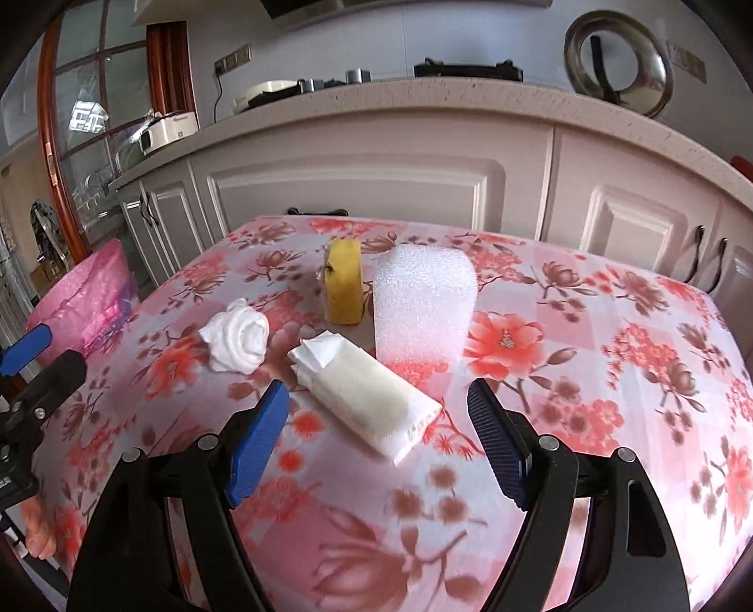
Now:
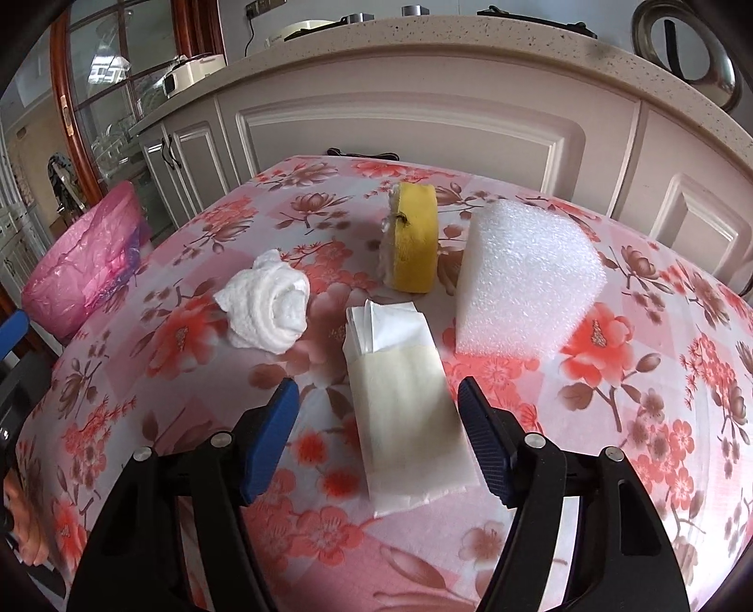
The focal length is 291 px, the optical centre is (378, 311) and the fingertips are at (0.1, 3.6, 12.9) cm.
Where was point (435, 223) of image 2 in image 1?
[359, 268]
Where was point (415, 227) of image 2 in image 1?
[339, 273]
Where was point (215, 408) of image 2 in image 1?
[201, 417]
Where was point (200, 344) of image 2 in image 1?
[188, 372]
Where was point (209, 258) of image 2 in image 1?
[191, 308]
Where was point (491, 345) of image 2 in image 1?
[402, 355]
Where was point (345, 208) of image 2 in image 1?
[299, 262]
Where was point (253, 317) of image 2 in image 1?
[227, 345]
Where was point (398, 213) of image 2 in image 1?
[327, 264]
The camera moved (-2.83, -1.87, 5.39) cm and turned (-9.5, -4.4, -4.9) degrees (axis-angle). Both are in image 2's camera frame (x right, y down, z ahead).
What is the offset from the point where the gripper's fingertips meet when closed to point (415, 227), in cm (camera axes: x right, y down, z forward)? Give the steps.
Match in image 1: (339, 273)
Lens distortion: small
With the camera's turn undone = (339, 273) rotated by (9.5, 4.4, 4.9) degrees = (366, 220)
Parallax in x = 366 - 415 = -49 px
Pixels from centre = 366 - 378 = -12 px
Depth = (focal length * move right - pixels from centre * move ahead) / parallax = (291 * (-2.83) - (-12) * 5.39) / (-49) = (-823.53 - (-64.68)) / (-49) = -758.85 / (-49) = 15.5 cm
Right of the camera = (x - centre x) * depth / focal length = (415 - 378) * 15.5 / 291 = 2.0 cm
Down from the camera = (y - centre y) * depth / focal length = (227 - 311) * 15.5 / 291 = -4.5 cm
From the fingertips = (right, down, depth) - fingertips = (2.0, -4.5, 15.5) - (0.1, 3.6, 12.9) = (1.9, -8.1, 2.6) cm
Is that point where the fingertips would close? no
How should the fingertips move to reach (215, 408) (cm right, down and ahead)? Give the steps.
Match in image 1: (201, 417)
Lens distortion: too large to triangulate
Depth ≈ 14.0 cm
Right of the camera ≈ -9.3 cm
Down from the camera ≈ 5.5 cm
From the fingertips = (right, down, depth) - fingertips = (-9.3, 5.5, 14.0) - (0.1, 3.6, 12.9) = (-9.4, 1.9, 1.1) cm
Is that point where the fingertips would close? no
